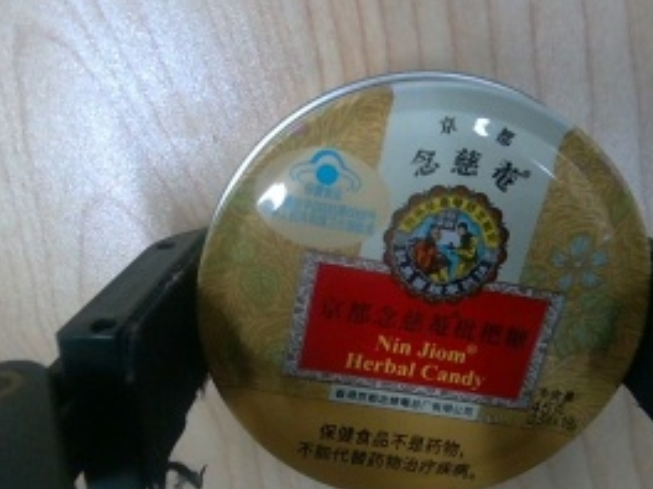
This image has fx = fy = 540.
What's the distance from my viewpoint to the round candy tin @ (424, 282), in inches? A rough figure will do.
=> 3 inches
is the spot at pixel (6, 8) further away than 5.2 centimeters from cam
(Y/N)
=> Y
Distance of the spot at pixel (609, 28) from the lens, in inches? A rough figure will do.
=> 4 inches
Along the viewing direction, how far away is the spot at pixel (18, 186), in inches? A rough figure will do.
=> 4 inches
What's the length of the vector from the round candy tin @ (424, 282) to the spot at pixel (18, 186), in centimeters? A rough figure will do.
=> 8 centimeters
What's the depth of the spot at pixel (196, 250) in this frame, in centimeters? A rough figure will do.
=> 9 centimeters
